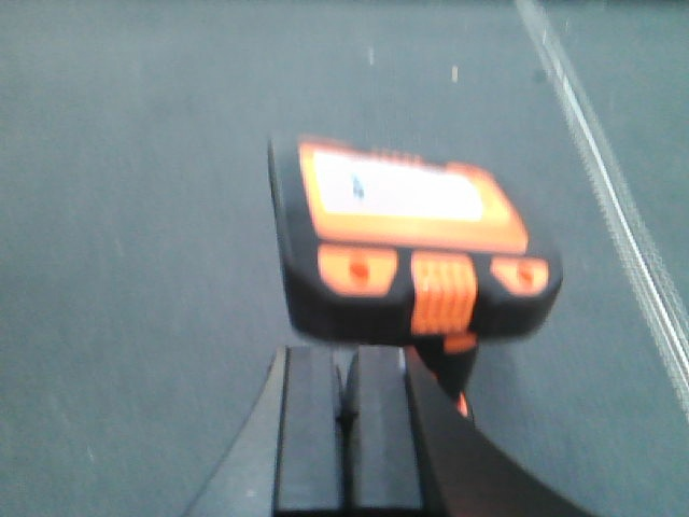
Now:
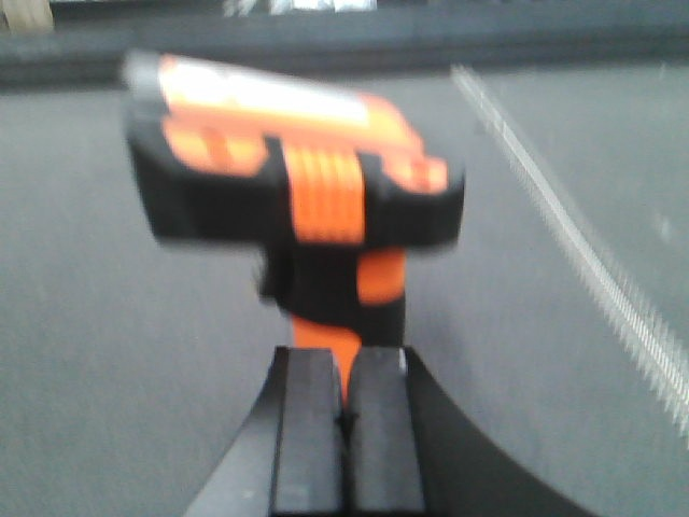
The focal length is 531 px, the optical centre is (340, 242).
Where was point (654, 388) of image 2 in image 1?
[680, 399]
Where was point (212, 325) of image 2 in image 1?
hidden
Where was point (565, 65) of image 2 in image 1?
[636, 0]
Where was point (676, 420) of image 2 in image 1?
out of view
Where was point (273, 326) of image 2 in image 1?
hidden
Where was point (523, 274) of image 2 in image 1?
[570, 264]
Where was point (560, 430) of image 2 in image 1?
[591, 433]
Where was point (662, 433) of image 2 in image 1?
[682, 445]
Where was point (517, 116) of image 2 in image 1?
[579, 67]
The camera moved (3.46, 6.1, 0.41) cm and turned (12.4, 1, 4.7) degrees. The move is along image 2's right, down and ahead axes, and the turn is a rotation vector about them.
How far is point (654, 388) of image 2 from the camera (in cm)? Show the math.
In image 1: (680, 399)
Lens distortion: small
With the camera's turn undone = (680, 399) rotated by (-12.4, -1, -4.7) degrees = (713, 500)
Disparity in y = 500 - 388 = 112 px
Pixels from centre = 500 - 242 = 258 px
Depth = (focal length * move down - pixels from centre * move ahead) / disparity = (531 * 6.1 - 258 * 0.41) / 112 = (3239.1 - 105.78) / 112 = 3133.32 / 112 = 28.0 cm
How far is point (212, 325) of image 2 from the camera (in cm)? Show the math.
In image 1: hidden, so can't triangulate
Estimated depth ≈ 32.9 cm
